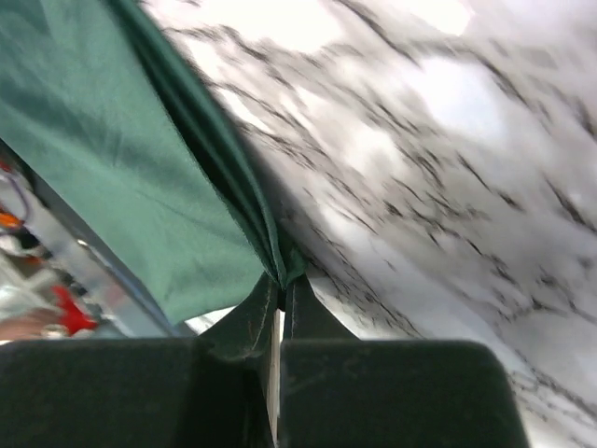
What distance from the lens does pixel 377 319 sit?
0.446 ft

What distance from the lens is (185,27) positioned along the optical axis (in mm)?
107

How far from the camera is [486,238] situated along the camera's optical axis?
85 mm

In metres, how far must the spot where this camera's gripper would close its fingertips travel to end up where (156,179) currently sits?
0.080

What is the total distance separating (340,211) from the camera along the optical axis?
112 mm

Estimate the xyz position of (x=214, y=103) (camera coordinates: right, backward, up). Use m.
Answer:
(-0.029, -0.120, 0.040)

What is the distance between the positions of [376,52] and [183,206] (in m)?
0.122

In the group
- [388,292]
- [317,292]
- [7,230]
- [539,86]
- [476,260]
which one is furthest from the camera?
[7,230]

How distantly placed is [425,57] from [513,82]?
0.054 feet

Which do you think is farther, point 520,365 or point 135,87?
point 135,87

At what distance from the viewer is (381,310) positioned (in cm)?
13.0

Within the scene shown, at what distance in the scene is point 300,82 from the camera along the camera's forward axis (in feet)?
0.303

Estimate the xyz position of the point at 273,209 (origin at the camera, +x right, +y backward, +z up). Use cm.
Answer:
(-1.0, -13.6, 0.6)

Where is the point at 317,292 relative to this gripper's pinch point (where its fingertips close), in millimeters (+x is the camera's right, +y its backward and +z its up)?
(13, -4, -8)

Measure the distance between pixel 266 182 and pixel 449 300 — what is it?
0.229ft

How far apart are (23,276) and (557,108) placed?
2347 millimetres

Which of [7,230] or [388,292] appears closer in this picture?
[388,292]

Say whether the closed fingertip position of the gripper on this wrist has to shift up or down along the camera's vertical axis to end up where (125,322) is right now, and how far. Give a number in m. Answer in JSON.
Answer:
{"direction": "down", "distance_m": 0.168}

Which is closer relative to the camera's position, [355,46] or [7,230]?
[355,46]

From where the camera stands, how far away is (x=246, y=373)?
4.6 centimetres

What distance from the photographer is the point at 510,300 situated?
0.091 metres

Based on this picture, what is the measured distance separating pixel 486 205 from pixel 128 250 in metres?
0.280

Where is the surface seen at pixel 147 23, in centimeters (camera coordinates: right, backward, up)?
(-4.9, -11.6, 6.5)

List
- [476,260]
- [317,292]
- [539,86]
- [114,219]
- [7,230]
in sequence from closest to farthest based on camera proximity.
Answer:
[539,86]
[476,260]
[317,292]
[114,219]
[7,230]

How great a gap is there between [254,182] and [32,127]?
229 millimetres

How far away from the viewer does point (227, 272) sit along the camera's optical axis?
0.624 ft

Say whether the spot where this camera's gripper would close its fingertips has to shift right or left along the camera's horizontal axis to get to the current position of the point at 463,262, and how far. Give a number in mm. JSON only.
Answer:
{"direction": "right", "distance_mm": 48}
